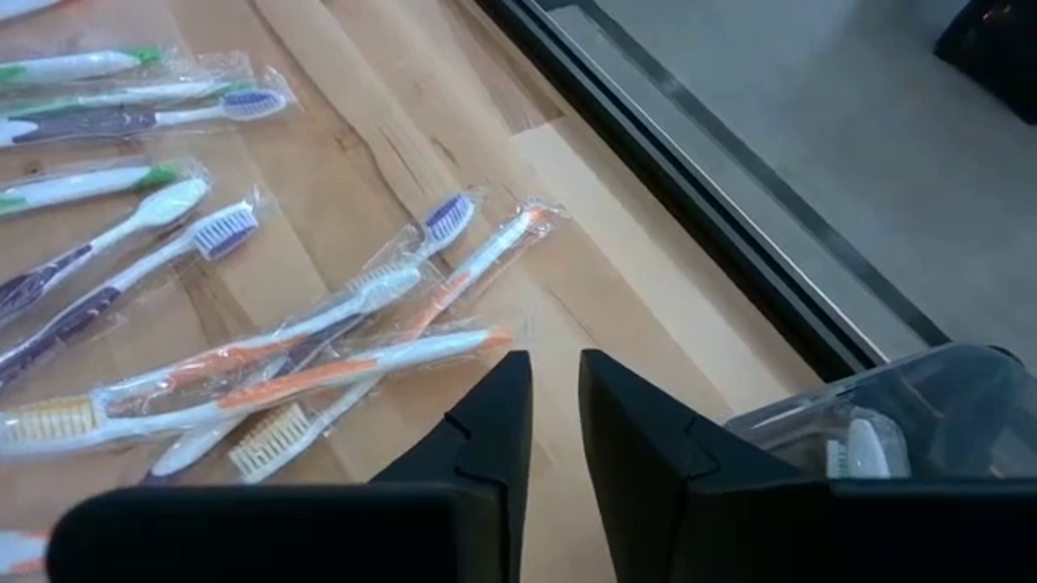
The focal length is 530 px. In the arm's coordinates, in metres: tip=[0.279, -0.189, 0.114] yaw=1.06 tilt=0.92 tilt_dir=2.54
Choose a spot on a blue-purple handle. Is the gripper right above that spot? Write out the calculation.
Blue-purple handle: pixel (88, 308)
Spot straight below the gripper: (508, 496)
Offset right in the picture ~ -0.178 m
Offset up in the picture ~ 0.068 m
Picture right, in the arm's axes = (cos(yaw), sin(yaw)) = (cos(1.06), sin(1.06)) = (0.489, 0.872)
Picture up, in the arm's axes = (-sin(yaw), cos(yaw)) = (-0.872, 0.489)
Move = offset right * picture right + offset up * picture up = -0.178 * (0.489, 0.872) + 0.068 * (-0.872, 0.489) = (-0.146, -0.122) m
Target = tip + move = (0.279, -0.189) + (-0.146, -0.122) = (0.133, -0.311) m
Length of the move = sqrt((-0.146)**2 + (-0.122)**2) = 0.190 m
Lined up (within 0.02 m)? 0.190 >= 0.02, so no
